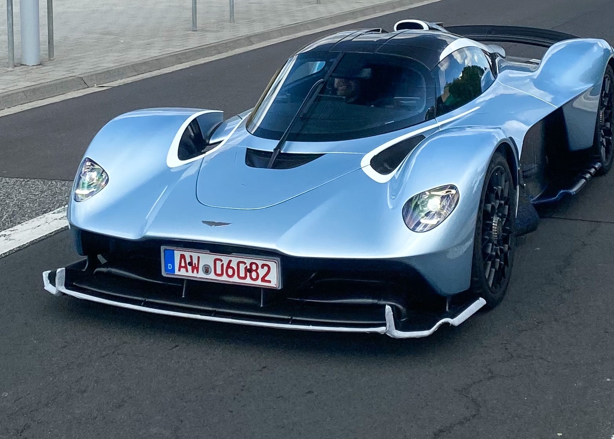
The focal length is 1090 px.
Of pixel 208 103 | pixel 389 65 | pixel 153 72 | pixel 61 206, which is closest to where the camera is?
pixel 389 65

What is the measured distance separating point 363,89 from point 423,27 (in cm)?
116

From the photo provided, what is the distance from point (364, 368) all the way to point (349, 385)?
176 mm

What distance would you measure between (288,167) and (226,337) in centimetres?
85

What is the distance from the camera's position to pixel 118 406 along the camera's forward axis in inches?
160

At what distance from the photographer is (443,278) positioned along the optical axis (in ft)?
14.6

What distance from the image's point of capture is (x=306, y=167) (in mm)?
4948

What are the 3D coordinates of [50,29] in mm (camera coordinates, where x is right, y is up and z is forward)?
(-3050, 2253, 12870)

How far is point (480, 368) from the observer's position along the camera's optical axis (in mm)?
4339

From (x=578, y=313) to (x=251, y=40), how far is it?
35.3 feet

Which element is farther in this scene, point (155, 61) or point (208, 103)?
point (155, 61)

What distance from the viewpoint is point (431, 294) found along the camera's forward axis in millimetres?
4474

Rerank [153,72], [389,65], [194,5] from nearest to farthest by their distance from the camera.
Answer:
[389,65] < [153,72] < [194,5]

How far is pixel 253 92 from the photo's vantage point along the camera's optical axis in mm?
11059

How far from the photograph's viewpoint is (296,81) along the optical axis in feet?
18.5

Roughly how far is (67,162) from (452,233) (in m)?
4.40

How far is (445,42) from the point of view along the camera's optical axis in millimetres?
5798

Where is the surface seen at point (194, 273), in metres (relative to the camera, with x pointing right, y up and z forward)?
(-0.46, -0.22, 4.52)

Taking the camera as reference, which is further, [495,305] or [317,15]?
[317,15]

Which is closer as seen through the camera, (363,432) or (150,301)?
(363,432)

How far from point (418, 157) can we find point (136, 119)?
1.72 meters

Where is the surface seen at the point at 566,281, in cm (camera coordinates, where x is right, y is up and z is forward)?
(128, -30, 533)

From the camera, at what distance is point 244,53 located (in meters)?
14.2
